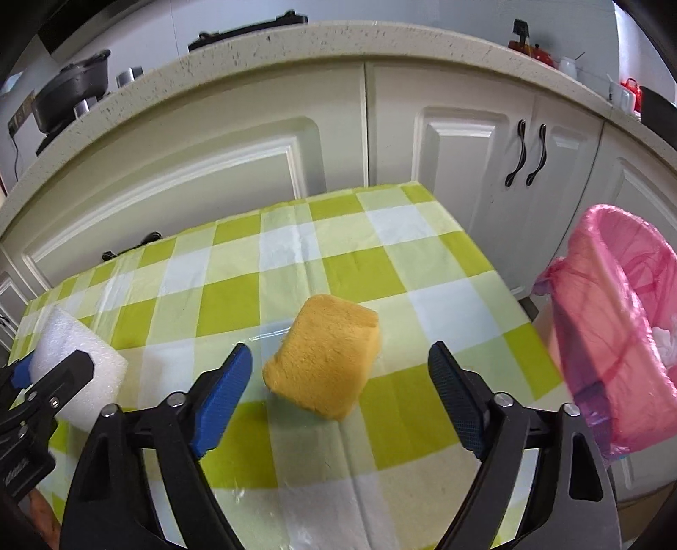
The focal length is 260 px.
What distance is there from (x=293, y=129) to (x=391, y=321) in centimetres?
23.3

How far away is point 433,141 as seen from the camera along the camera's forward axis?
0.301 metres

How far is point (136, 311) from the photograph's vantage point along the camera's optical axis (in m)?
0.203

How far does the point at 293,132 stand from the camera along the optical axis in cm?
26.2

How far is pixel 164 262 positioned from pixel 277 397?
210mm

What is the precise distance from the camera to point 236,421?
0.137 m

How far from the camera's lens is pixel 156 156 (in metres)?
0.226

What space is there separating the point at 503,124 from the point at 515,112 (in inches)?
1.29

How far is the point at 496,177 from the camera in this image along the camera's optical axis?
0.364 m

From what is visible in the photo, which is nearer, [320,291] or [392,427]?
[392,427]

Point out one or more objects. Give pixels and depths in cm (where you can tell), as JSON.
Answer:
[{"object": "yellow sponge", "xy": [324, 353], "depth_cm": 13.4}, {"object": "pink bag", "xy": [622, 330]}, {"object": "table", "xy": [296, 254], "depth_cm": 23.3}]

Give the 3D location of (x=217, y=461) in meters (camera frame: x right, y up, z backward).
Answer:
(-0.075, -0.112, -0.118)

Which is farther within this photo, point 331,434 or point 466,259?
point 466,259

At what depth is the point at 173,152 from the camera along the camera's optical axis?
232 millimetres

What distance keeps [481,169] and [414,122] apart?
15.1cm

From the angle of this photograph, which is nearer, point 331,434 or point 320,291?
point 331,434

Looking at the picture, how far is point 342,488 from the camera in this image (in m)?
0.109

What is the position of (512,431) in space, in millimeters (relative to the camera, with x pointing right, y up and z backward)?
(49, -43, -53)
